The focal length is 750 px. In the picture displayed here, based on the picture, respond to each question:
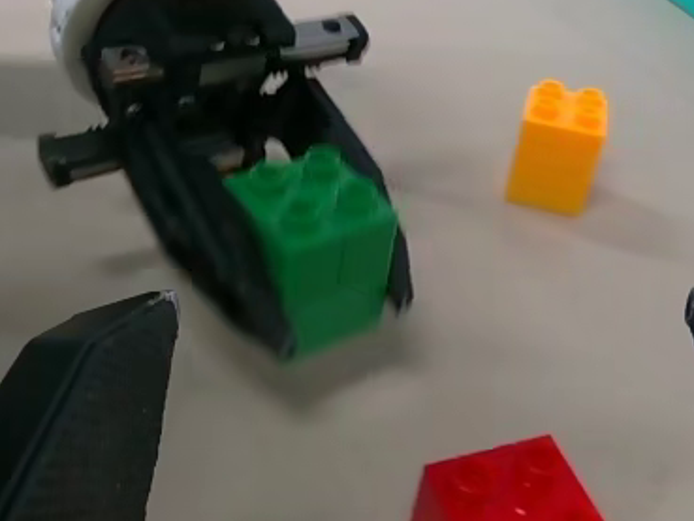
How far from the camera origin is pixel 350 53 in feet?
0.751

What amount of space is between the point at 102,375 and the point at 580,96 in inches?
9.41

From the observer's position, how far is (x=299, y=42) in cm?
21.2

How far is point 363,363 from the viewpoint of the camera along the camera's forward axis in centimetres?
20.9

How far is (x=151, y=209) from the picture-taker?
0.189 metres

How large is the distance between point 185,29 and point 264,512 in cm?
12.1

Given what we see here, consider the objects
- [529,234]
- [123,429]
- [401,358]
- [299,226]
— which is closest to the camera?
[123,429]

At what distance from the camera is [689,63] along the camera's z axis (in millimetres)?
403

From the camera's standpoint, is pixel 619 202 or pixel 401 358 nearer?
pixel 401 358

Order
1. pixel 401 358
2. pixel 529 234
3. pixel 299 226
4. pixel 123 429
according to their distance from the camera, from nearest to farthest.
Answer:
pixel 123 429 → pixel 299 226 → pixel 401 358 → pixel 529 234

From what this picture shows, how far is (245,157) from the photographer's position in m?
0.222

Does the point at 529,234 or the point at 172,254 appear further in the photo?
the point at 529,234

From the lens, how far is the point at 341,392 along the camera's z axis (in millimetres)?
201

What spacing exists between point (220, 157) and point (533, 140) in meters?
0.116

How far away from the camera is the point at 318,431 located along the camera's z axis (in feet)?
0.625

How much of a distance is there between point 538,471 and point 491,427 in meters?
0.047

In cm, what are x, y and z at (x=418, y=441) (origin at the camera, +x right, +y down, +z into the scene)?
(1.9, 4.6, 19.2)

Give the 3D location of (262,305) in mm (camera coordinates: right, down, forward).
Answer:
(-19, 10, 172)

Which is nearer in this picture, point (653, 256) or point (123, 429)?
point (123, 429)

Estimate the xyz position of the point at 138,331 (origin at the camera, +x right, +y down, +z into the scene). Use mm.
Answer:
(-24, 8, 86)

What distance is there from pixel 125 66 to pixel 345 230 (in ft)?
0.229

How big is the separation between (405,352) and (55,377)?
5.97 inches

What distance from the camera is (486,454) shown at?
15.3 centimetres
